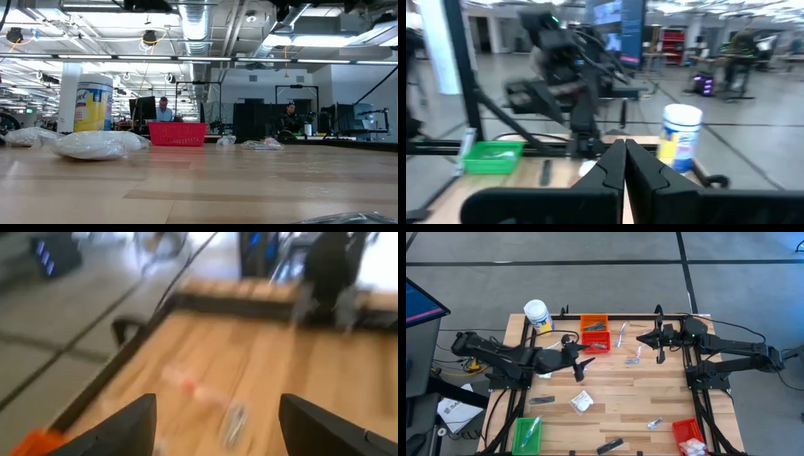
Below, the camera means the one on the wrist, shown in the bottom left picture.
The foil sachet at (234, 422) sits 45 centimeters from the camera.
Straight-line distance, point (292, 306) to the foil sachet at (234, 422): 35 centimeters.
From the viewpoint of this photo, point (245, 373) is 54 centimeters away.
